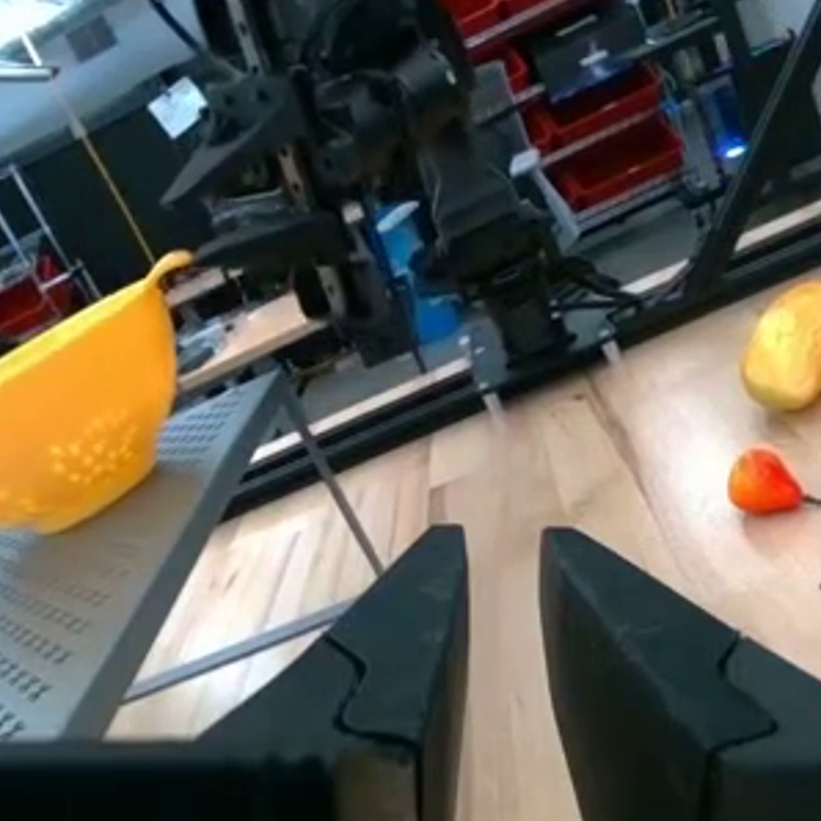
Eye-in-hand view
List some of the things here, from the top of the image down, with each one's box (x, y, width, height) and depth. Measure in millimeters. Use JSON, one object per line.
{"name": "red plastic bin", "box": [540, 66, 121, 86], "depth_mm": 4387}
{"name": "red plastic bin", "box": [554, 118, 129, 94], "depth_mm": 4518}

